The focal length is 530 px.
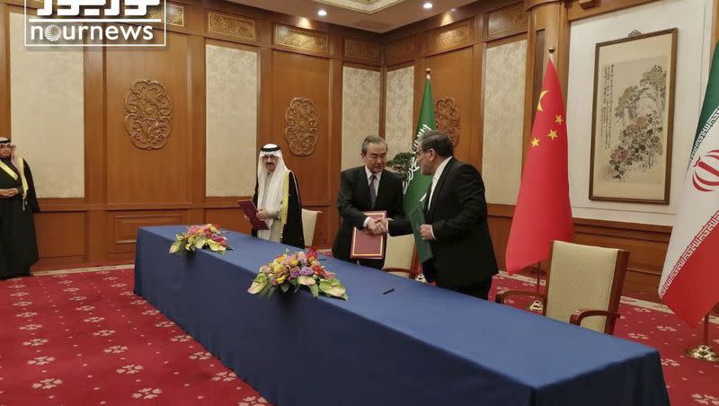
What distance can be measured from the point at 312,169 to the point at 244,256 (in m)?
5.33

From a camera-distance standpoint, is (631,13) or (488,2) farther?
(488,2)

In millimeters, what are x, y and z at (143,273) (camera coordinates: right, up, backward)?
(-2044, -667, -5031)

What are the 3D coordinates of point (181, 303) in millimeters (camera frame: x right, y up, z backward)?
(-1375, -773, -4102)

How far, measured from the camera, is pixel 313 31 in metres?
8.60

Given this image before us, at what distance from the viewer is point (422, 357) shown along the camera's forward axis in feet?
5.77

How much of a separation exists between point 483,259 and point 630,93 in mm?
3945

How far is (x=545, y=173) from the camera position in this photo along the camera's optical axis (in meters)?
4.76

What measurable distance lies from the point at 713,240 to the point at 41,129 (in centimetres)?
709

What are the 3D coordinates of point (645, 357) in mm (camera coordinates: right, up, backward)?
(933, -505, -1734)

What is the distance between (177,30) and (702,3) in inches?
246

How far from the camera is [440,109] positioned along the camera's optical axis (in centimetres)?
809

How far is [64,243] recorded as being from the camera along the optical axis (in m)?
6.81

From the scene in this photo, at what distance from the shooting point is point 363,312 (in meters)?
2.13

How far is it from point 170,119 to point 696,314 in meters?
6.52

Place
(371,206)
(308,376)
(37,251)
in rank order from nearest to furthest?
(308,376) < (371,206) < (37,251)

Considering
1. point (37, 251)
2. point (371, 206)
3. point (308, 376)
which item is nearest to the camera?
point (308, 376)

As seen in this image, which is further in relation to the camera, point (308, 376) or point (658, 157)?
point (658, 157)

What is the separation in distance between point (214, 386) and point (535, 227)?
3.05m

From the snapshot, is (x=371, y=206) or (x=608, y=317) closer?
(x=608, y=317)

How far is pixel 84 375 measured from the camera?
3223mm

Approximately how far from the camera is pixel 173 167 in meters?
7.50

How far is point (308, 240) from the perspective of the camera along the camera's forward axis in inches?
195
